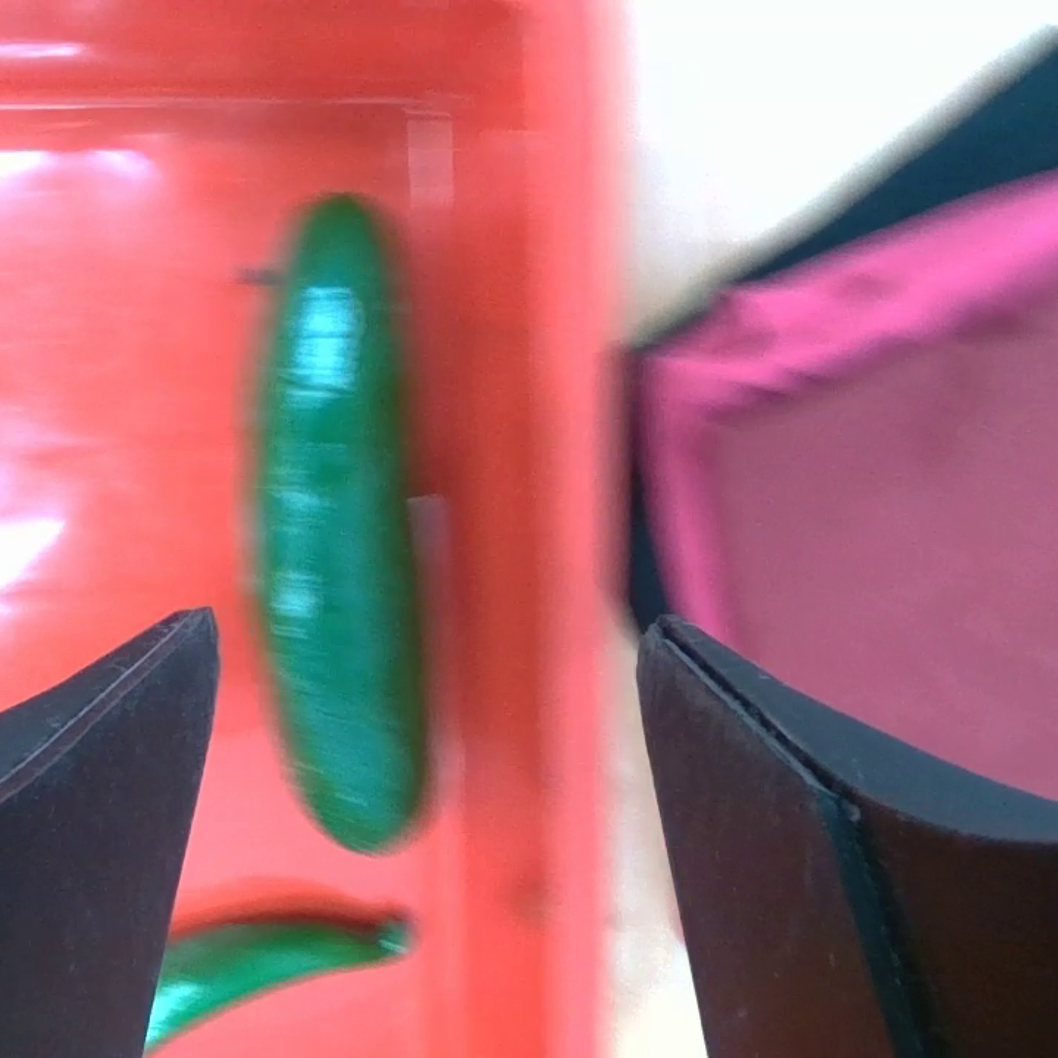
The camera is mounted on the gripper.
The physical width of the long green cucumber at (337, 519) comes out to 0.036 metres.
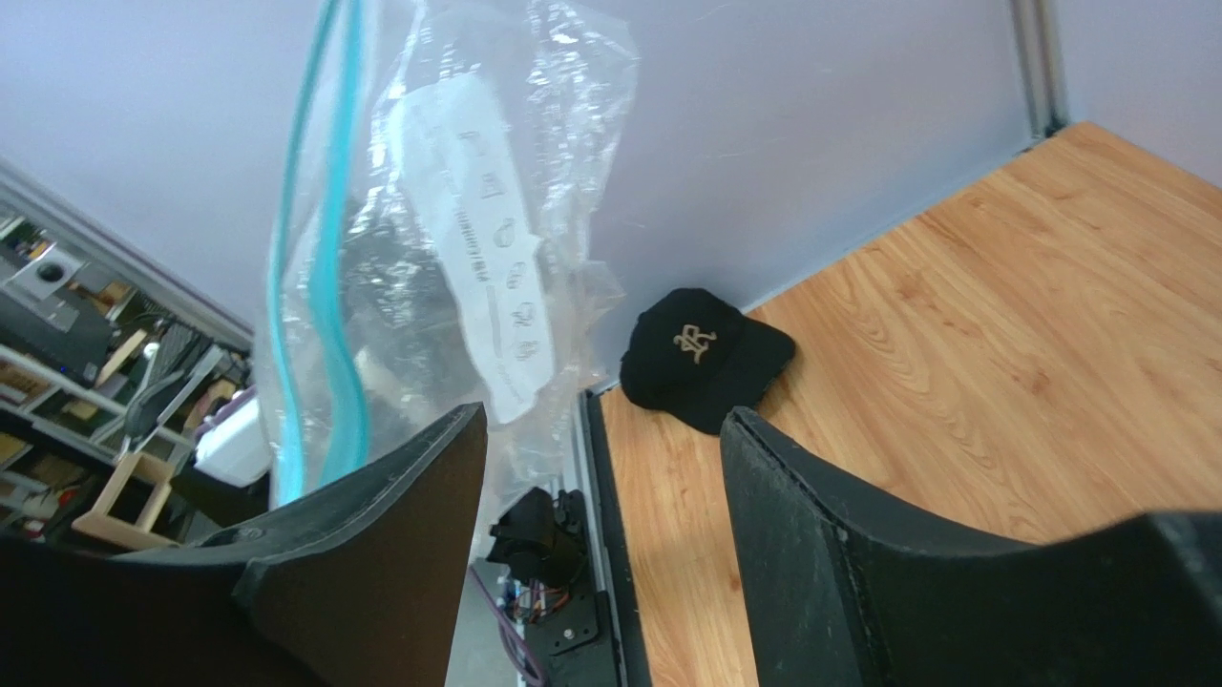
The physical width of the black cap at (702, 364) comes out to 0.188 metres.
